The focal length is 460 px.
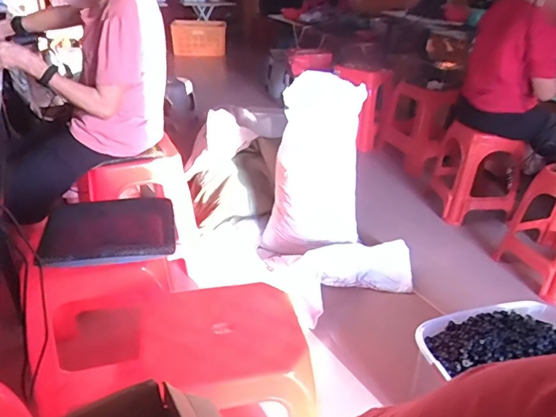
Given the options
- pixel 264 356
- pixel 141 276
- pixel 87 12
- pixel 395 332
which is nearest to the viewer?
pixel 264 356

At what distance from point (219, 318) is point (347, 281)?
2.761 feet

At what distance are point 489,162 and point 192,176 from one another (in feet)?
4.708

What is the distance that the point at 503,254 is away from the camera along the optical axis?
1.996 m

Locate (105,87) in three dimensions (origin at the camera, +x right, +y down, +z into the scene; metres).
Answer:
(-0.489, -0.343, 1.295)

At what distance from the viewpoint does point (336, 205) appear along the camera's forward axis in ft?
5.910

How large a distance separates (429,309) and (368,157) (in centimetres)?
123.7

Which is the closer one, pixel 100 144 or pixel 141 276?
pixel 141 276

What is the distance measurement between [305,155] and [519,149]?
1.056 meters

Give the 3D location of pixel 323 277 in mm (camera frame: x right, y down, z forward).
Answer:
(164, 250, 1661)

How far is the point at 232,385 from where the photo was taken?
2.660 feet

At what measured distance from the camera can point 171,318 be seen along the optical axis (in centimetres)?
93.3

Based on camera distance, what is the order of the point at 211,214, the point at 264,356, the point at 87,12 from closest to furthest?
the point at 264,356, the point at 87,12, the point at 211,214

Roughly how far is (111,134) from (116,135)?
0.52 inches

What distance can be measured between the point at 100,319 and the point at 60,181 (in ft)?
1.537

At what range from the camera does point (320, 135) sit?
160.8 centimetres

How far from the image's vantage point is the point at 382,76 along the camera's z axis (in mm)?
2662

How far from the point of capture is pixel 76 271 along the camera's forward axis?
1.031 metres

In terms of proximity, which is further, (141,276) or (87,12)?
(87,12)

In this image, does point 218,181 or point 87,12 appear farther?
point 218,181

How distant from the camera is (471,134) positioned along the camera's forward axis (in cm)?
206.0

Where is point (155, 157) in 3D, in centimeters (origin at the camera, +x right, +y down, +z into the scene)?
(-40.6, -16.8, 151.7)

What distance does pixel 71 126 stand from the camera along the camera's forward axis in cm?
138.4
